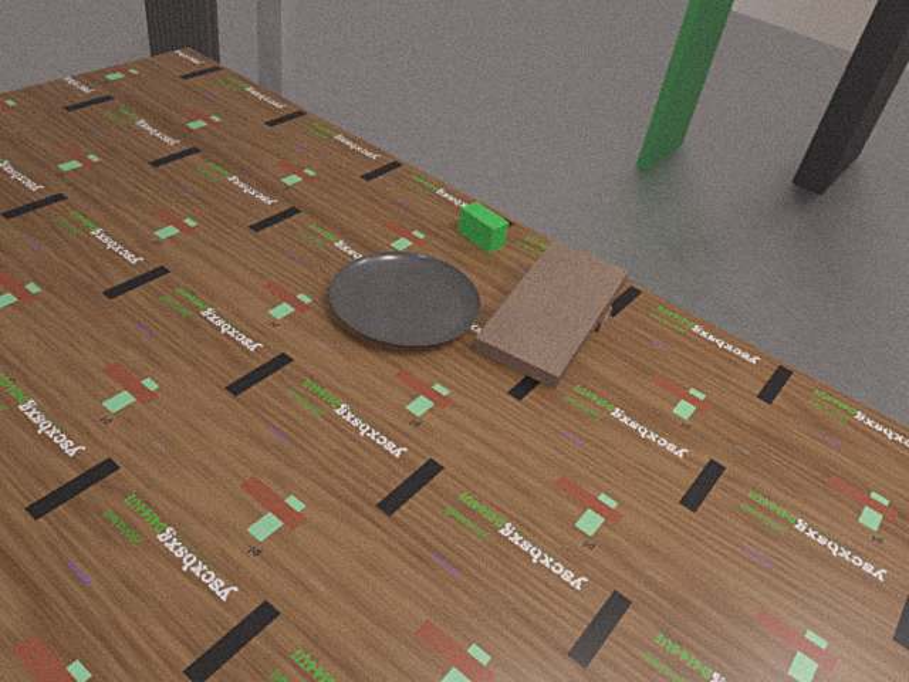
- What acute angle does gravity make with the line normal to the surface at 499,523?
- 0°
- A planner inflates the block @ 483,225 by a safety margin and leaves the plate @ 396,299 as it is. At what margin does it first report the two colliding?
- 7.2 centimetres
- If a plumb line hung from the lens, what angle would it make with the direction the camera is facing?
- 50°
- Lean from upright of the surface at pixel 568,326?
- 82°
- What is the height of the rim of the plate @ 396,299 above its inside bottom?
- 1.2 centimetres
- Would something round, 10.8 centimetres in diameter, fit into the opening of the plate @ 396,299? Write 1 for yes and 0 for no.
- 1
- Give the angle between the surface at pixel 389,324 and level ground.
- 0°
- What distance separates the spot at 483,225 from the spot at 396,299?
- 15.7 centimetres
